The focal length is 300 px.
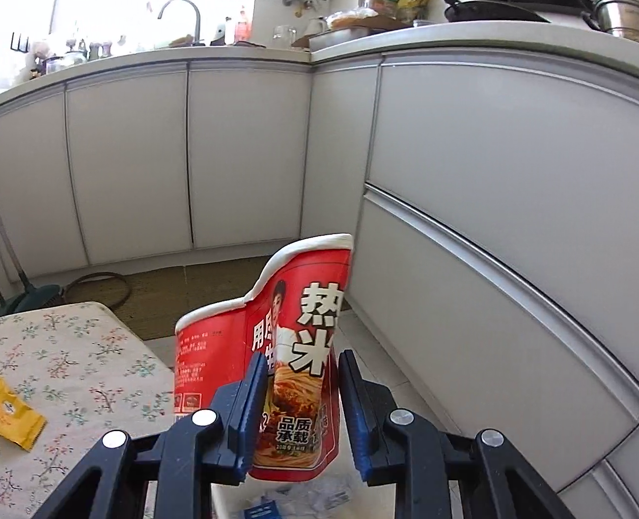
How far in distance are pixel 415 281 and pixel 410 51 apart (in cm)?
48.3

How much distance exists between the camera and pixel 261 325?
0.14 meters

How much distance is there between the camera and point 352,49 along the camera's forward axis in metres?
0.64

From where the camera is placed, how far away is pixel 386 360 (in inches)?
30.47

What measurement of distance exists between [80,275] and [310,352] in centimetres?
116.0

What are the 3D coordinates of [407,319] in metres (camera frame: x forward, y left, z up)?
(0.637, -0.194, -0.129)

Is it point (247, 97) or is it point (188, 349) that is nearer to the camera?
point (188, 349)

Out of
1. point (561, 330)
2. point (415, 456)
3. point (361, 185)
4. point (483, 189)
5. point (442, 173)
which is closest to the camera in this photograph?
point (415, 456)

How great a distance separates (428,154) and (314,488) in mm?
621

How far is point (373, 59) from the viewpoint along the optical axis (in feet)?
1.99

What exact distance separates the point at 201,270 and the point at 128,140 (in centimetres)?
53.8

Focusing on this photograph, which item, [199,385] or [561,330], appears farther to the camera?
[561,330]

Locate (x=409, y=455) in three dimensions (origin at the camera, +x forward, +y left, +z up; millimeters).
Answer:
(59, -23, -46)

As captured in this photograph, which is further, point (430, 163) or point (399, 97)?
point (399, 97)

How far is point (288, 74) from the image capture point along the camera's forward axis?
34.09 inches

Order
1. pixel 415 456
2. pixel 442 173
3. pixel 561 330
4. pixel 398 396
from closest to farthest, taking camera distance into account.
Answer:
pixel 415 456 → pixel 561 330 → pixel 442 173 → pixel 398 396

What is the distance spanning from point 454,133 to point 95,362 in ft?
2.24

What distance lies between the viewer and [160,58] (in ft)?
2.18

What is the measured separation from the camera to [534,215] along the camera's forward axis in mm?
344

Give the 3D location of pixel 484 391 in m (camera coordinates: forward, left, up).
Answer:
(0.436, -0.292, -0.222)

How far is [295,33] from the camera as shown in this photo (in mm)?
1105

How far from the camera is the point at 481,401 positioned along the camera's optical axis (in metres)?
0.44

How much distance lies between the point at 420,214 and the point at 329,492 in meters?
0.52
